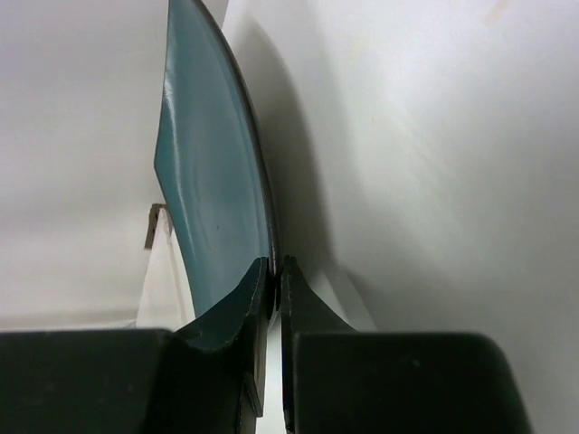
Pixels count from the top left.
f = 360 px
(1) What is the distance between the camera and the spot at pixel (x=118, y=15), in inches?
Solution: 12 in from the camera.
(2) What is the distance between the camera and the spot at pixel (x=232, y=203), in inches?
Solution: 7 in from the camera.
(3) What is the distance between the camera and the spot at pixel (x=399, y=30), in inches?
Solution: 5 in from the camera.
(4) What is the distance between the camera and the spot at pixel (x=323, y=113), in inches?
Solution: 6 in from the camera.
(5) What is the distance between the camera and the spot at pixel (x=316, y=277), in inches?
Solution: 6 in from the camera.
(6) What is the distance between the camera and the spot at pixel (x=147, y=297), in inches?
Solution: 21 in from the camera.
